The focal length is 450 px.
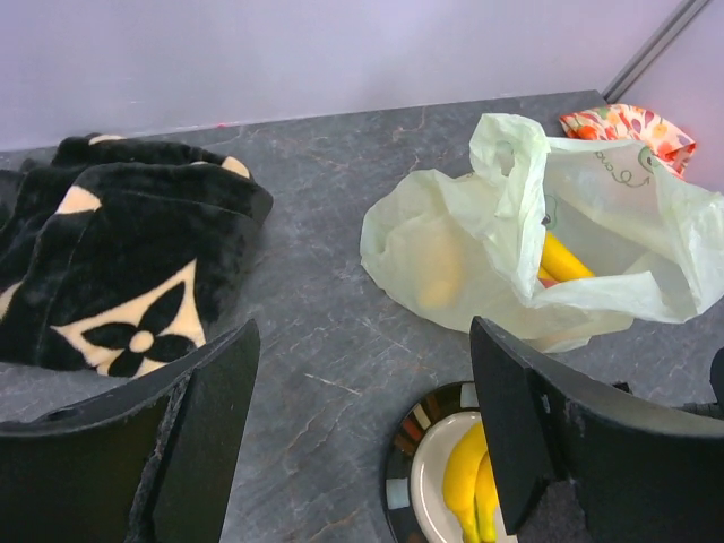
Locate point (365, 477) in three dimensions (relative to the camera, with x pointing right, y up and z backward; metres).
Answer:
(-0.003, -0.215, -0.462)

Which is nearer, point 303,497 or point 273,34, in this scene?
point 303,497

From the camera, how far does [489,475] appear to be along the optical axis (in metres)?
0.37

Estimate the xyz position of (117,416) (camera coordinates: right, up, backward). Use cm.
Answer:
(-4.1, -2.3, -7.1)

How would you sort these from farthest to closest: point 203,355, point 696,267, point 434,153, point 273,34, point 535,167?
point 434,153
point 273,34
point 696,267
point 535,167
point 203,355

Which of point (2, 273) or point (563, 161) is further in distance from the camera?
point (563, 161)

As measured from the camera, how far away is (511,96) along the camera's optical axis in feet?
2.69

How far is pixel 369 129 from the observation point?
2.264 feet

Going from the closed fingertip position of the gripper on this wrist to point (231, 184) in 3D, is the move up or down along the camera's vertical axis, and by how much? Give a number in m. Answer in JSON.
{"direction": "up", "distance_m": 0.113}

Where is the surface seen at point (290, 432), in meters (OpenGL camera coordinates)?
(-0.082, -0.167, -0.464)

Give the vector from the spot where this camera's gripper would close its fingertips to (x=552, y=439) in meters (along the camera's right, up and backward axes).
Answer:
(0.037, -0.013, 0.066)

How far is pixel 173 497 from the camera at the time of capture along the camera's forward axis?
0.274 ft

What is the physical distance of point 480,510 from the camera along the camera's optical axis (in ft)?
1.21

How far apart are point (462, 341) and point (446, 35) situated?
43.5 cm

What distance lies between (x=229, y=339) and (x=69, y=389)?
41.4cm

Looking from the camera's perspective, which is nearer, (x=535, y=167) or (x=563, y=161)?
(x=535, y=167)

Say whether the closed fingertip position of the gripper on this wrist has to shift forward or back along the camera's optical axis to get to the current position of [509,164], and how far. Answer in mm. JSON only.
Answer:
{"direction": "forward", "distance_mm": 220}

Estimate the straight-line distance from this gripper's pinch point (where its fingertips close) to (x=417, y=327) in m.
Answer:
0.41

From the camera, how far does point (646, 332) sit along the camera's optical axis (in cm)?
64.5

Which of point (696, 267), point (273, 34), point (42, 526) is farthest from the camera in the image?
point (273, 34)

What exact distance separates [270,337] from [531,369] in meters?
0.44

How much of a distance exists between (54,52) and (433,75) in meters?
0.50

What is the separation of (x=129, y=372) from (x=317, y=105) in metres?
0.45

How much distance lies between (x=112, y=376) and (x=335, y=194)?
34.9cm

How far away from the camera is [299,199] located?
59.8 centimetres

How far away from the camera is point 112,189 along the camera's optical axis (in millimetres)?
454

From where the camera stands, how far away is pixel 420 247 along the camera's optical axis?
1.664ft
